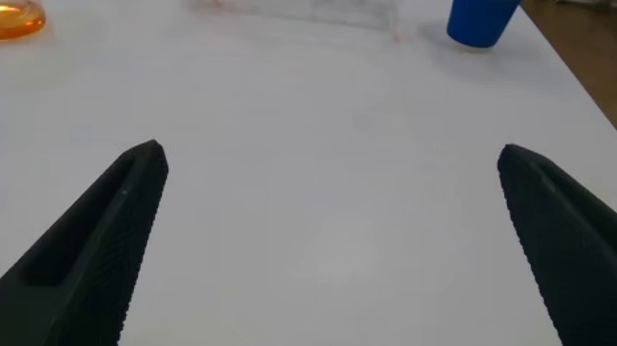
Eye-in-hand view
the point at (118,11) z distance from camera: 47.9 cm.
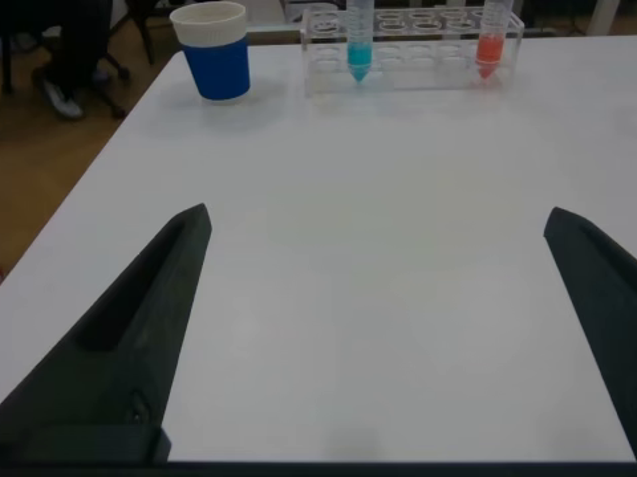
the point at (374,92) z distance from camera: 49.5 cm.
